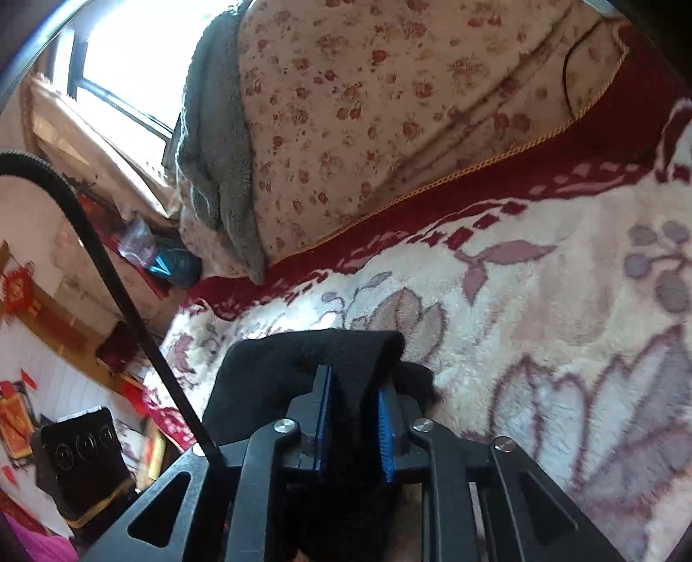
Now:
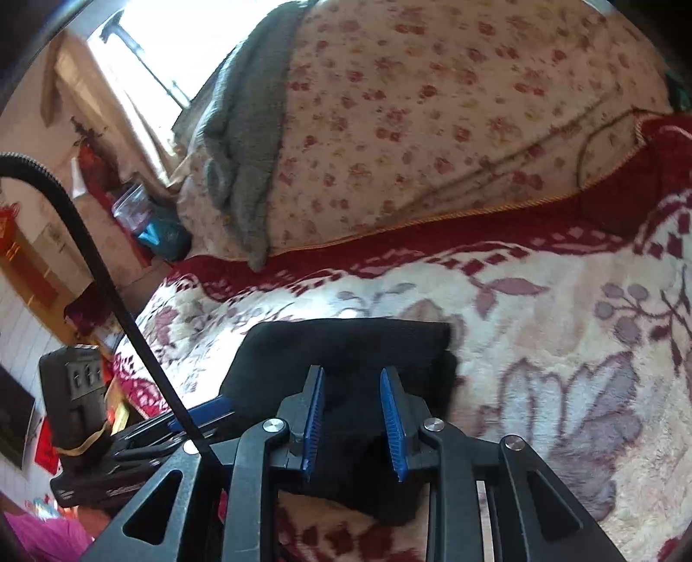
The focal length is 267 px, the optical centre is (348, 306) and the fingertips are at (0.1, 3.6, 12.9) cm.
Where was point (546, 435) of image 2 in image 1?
[557, 476]
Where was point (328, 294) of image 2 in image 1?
[314, 298]
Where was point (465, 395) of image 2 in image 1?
[444, 418]
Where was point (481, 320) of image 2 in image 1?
[468, 307]
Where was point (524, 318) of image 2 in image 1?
[525, 295]
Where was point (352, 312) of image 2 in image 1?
[332, 316]
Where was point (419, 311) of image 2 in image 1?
[397, 305]
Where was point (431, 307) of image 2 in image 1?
[412, 296]
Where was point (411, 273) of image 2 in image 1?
[391, 259]
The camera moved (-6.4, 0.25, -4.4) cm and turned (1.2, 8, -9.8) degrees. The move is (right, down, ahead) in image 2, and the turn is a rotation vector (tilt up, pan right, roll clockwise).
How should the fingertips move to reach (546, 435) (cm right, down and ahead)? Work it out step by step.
Match in image 1: (557, 476)
Lens distortion: too large to triangulate
Estimated depth ≈ 12.2 cm
Right of the camera ≈ 12.9 cm
Down from the camera ≈ 8.4 cm
From the fingertips = (right, down, depth) - fingertips = (12.9, 8.4, 12.2) - (0.1, 3.6, 12.9) = (12.8, 4.8, -0.7) cm
Between the fingers? no
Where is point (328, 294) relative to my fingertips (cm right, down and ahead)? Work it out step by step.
Match in image 1: (314, 298)
Lens distortion: small
With the camera's turn undone = (314, 298) rotated by (-1.2, -8, 9.8) degrees = (277, 294)
Shift in x = 277 - 328 = -51 px
Pixels from centre = 277 - 348 = -71 px
Depth = (focal length × move right - pixels from centre × move ahead) / shift = (267 × (-6.4) - (-71) × (-4.4)) / (-51) = (-1708.8 - 312.4) / (-51) = -2021.2 / (-51) = 39.6 cm
Right of the camera = (x - centre x) × depth / focal length = (328 - 348) × 39.6 / 267 = -3.0 cm
Down from the camera = (y - centre y) × depth / focal length = (294 - 306) × 39.6 / 267 = -1.8 cm
From the fingertips = (right, down, depth) - fingertips = (-3.0, -1.8, 39.6) - (0.1, 3.6, 12.9) = (-3.1, -5.4, 26.7) cm
Between the fingers? no
